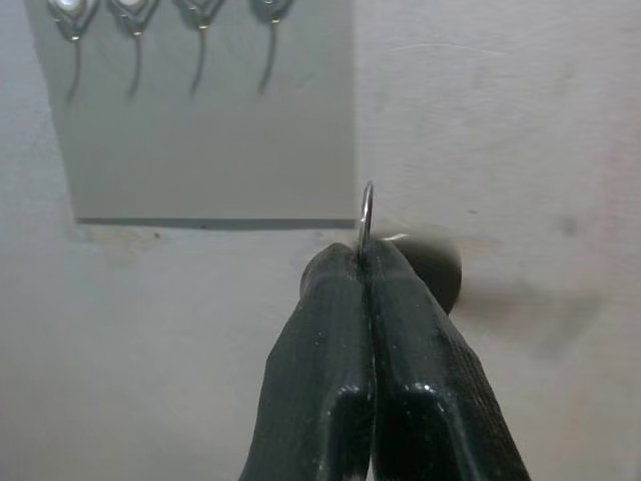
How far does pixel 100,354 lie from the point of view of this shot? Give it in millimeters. 464 millimeters
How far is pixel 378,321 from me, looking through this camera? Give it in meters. 0.068 meters
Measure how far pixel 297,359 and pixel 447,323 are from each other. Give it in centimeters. 2.6 centimeters
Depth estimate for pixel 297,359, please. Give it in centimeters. 6.1 centimeters
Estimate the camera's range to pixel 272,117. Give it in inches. 13.3 inches
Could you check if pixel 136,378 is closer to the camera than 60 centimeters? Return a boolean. True
